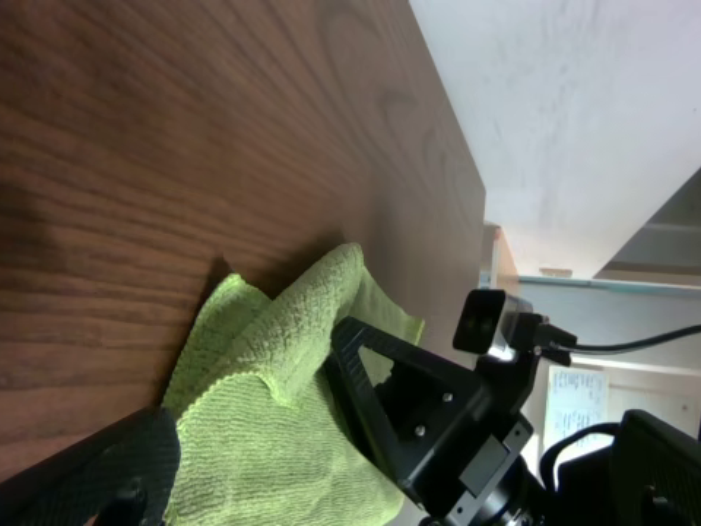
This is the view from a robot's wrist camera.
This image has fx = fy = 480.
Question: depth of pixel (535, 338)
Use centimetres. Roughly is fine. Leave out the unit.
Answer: 26

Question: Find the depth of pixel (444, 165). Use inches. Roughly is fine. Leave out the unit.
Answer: 23

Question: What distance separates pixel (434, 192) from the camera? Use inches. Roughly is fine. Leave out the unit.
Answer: 21

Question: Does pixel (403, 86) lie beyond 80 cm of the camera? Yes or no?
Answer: No.

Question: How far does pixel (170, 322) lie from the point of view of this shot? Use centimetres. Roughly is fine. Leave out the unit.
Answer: 17

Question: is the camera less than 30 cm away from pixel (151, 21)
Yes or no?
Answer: Yes.

